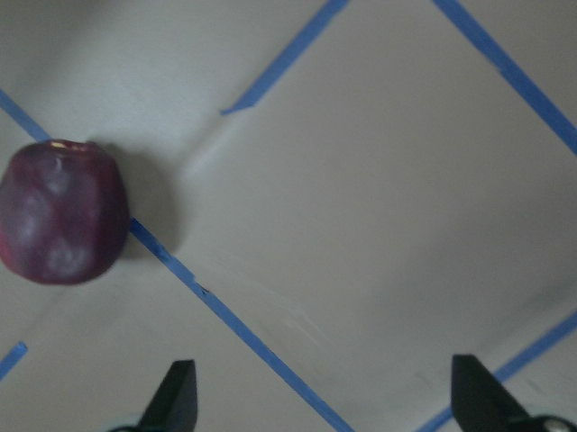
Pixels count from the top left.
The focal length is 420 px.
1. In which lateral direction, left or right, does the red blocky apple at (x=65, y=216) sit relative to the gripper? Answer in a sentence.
Measured against the claw, the red blocky apple at (x=65, y=216) lies left.
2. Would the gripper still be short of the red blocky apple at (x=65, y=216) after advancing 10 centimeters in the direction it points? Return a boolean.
false
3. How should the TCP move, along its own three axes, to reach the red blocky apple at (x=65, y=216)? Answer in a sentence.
The fingertips will meet the red blocky apple at (x=65, y=216) after a gripper-frame move of 13.6 centimeters to the left, 4.9 centimeters up and 7.6 centimeters forward.
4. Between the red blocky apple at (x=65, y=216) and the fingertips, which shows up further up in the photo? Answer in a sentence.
In the photo, the red blocky apple at (x=65, y=216) appears further up.
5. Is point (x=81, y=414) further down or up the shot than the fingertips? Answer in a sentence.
Point (x=81, y=414) is further down in the shot.
